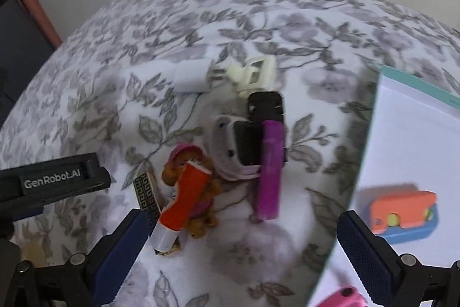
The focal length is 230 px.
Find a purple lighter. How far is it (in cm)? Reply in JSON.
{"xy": [272, 151], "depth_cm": 18.1}
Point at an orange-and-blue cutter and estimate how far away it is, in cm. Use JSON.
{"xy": [403, 216], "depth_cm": 13.8}
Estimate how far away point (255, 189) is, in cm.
19.8
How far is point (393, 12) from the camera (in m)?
0.30
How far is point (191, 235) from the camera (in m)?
0.18
